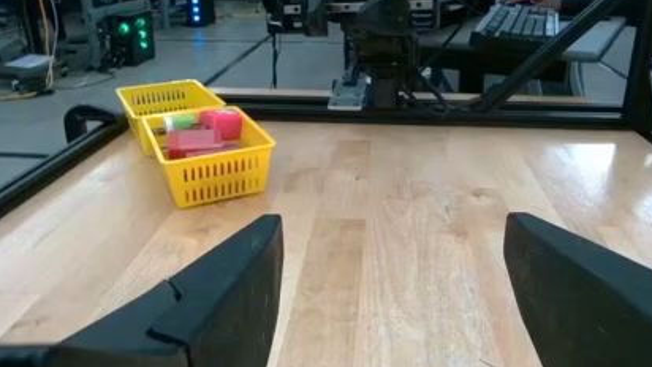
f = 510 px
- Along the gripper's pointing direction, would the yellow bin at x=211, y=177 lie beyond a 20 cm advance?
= yes
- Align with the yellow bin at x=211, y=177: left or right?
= left
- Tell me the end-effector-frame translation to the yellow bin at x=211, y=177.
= left: 14.0 cm, down: 14.7 cm, forward: 35.6 cm
